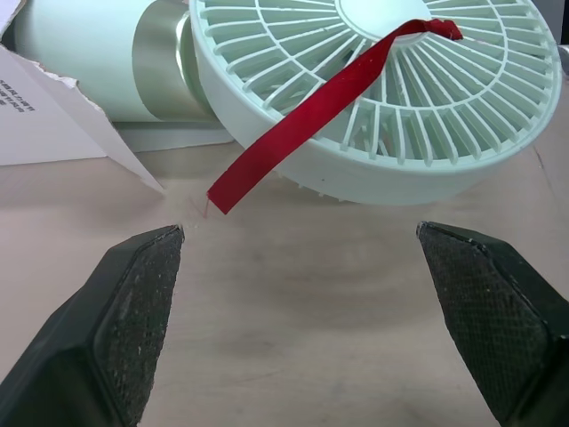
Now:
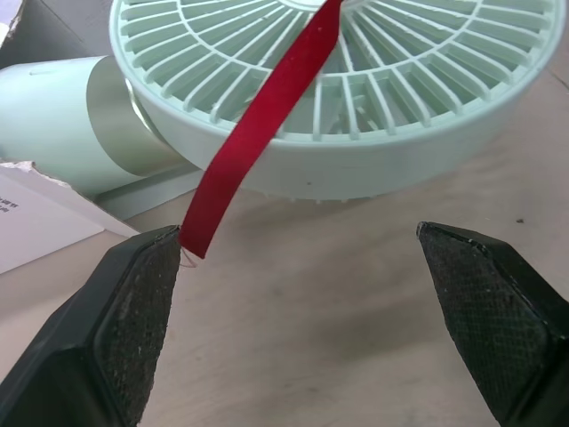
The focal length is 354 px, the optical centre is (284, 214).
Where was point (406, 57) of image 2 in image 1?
[429, 104]
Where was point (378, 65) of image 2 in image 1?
[405, 104]
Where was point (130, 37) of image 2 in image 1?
[207, 7]
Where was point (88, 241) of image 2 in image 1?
[89, 162]
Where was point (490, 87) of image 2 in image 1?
[482, 149]
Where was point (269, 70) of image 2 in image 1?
[320, 80]
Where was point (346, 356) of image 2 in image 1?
[302, 325]
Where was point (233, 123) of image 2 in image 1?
[280, 114]
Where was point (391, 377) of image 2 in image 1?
[334, 350]
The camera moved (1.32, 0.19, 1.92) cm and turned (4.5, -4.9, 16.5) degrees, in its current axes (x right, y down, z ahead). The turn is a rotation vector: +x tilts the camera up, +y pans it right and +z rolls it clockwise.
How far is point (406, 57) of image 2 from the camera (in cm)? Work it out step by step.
Same point in image 1: (429, 104)
Lens distortion: small
With the camera's turn undone = (429, 104) rotated by (-4.5, 4.9, -16.5) degrees = (427, 89)
Parallax in y = 89 − 57 = 32 px
Pixels from centre = 89 − 214 = -125 px
Depth = (focal length × move down − pixels from centre × move ahead) ÷ parallax = (354 × 0.19 − (-125) × 1.92) ÷ 32 = (67.26 − (-240)) ÷ 32 = 307.26 ÷ 32 = 9.6 cm
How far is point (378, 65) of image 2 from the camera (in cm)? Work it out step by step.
Same point in image 1: (405, 104)
Lens distortion: small
With the camera's turn undone = (405, 104) rotated by (-4.5, 4.9, -16.5) degrees = (403, 97)
Parallax in y = 97 − 65 = 32 px
Pixels from centre = 97 − 214 = -117 px
Depth = (focal length × move down − pixels from centre × move ahead) ÷ parallax = (354 × 0.19 − (-117) × 1.92) ÷ 32 = (67.26 − (-224.64)) ÷ 32 = 291.9 ÷ 32 = 9.1 cm
